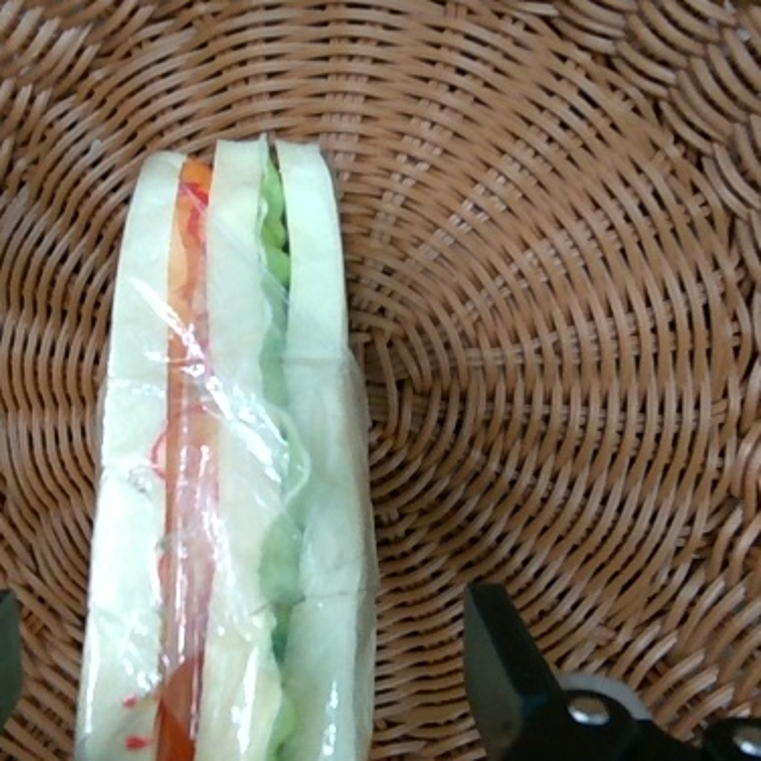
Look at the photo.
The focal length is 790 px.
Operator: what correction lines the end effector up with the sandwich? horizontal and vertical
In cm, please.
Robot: 0.0 centimeters left, 2.0 centimeters up.
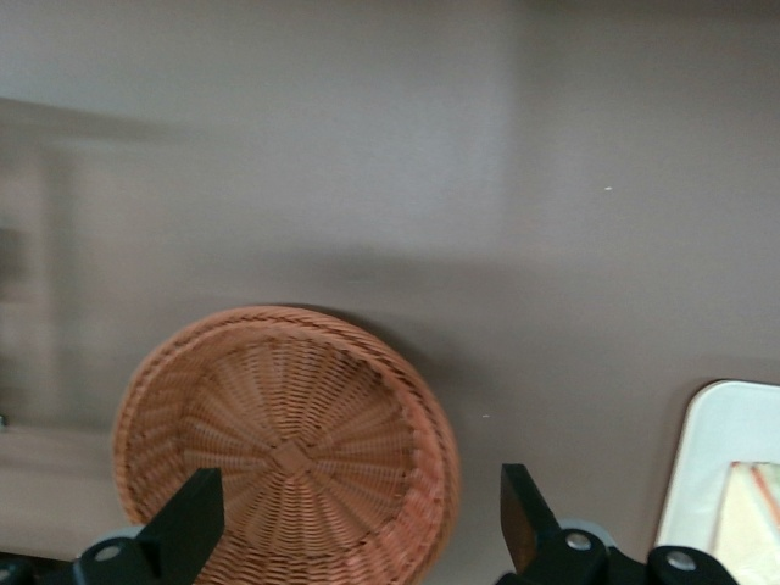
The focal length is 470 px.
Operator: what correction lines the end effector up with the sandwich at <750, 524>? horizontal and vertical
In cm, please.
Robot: 31.7 centimeters right, 17.7 centimeters down.
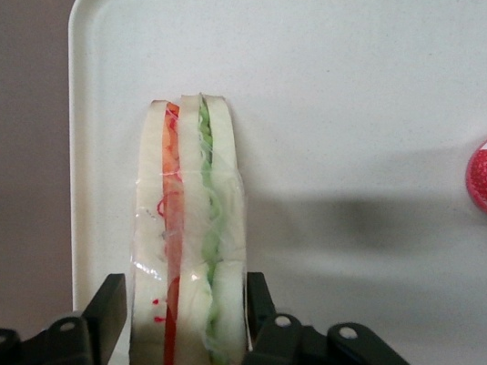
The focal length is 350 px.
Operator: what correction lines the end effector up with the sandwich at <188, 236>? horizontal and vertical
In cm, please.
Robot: 0.4 centimeters right, 2.6 centimeters up.
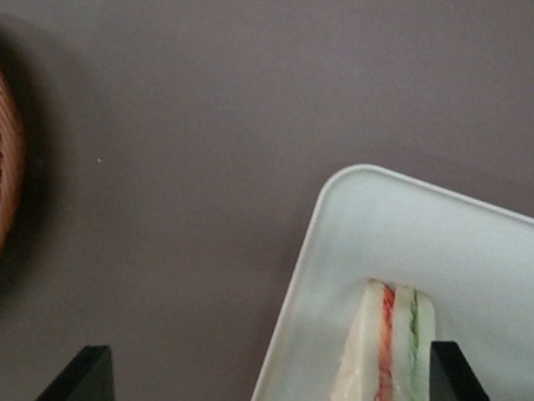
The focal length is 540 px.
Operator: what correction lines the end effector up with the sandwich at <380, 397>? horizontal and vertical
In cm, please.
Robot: 5.7 centimeters right, 12.1 centimeters down.
